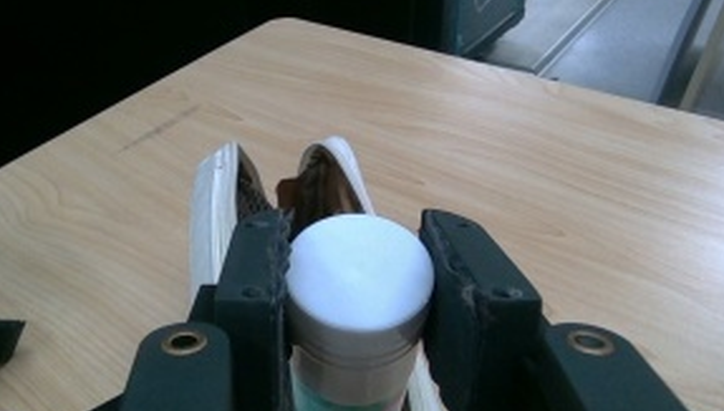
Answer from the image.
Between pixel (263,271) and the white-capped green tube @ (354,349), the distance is 1.9 centimetres.
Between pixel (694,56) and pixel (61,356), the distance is 168.7 centimetres.
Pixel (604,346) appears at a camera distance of 7.3 centimetres.
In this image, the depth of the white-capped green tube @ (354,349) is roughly 8.6 centimetres.
